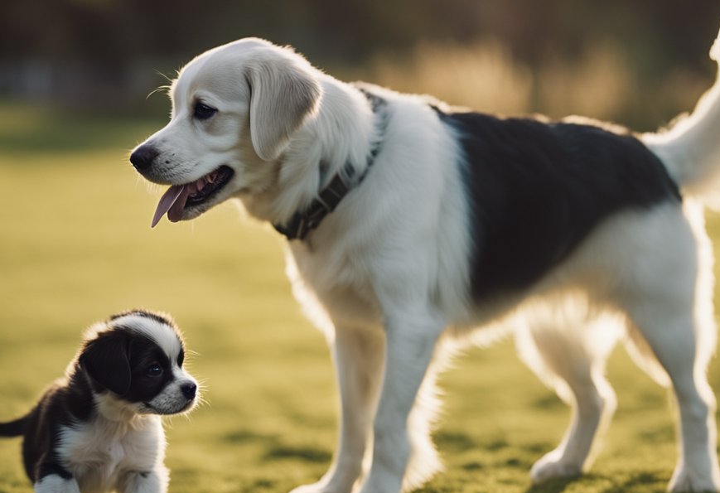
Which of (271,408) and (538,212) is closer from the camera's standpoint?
(538,212)

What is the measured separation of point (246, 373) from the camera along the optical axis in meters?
6.17

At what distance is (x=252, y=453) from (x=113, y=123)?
65.1 ft

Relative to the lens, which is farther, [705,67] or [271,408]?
[705,67]

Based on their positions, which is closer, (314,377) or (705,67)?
(314,377)

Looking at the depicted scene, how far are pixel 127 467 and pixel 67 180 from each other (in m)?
12.2

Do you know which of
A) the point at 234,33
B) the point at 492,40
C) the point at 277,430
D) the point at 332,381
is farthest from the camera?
the point at 234,33

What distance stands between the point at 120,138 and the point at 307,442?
1608 cm

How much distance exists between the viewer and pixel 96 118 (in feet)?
80.5

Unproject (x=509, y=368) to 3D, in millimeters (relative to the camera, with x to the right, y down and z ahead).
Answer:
(948, 770, 6336)

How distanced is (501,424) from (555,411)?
438mm

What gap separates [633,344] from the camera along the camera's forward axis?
4.07m

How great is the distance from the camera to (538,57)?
23.1m

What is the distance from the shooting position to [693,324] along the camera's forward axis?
395 centimetres

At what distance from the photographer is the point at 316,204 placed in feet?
11.6

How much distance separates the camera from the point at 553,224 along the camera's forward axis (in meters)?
3.84

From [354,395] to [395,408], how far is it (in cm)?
40

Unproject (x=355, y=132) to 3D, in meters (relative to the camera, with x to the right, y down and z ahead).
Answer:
(-0.01, -0.40, 3.54)

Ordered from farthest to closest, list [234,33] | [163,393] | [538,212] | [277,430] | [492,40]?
[234,33] → [492,40] → [277,430] → [538,212] → [163,393]

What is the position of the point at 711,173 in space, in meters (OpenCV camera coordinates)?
(1.46, -0.30, 4.19)

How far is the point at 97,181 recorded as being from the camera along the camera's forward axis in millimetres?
14902

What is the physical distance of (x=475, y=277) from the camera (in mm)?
3751

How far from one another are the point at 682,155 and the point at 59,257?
23.5ft
